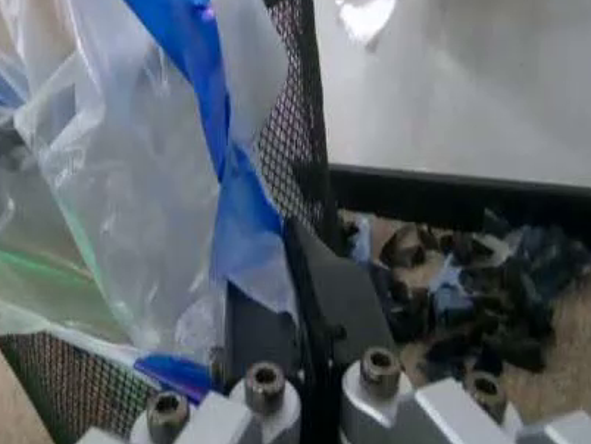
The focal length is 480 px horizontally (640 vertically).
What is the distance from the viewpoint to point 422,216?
0.556 m

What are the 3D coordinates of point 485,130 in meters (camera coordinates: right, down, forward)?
(0.178, -0.065, 0.479)

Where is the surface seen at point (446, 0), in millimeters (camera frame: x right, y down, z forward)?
(134, -150, 457)

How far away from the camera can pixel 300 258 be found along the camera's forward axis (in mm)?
127

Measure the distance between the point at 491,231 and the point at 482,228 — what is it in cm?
1.2

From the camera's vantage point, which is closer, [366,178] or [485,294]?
[485,294]

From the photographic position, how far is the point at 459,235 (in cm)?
52.0

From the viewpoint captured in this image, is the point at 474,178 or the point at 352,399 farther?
the point at 474,178

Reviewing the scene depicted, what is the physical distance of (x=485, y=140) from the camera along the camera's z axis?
1.588ft

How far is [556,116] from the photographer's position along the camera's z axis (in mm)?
429

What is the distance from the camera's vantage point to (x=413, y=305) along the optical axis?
1.512 ft

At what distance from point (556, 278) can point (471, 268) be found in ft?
0.223

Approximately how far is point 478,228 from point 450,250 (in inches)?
1.27

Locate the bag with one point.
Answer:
(94, 158)

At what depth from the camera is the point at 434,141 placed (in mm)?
526

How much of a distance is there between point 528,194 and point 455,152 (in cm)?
7.8

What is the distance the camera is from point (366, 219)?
0.601 metres

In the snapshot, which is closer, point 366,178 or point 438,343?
point 438,343
